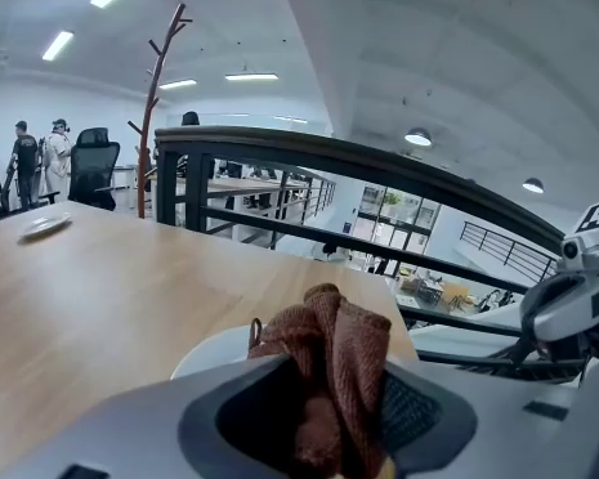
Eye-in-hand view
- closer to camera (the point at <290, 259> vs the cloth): cloth
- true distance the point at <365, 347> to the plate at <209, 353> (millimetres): 133
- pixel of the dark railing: <362, 164>
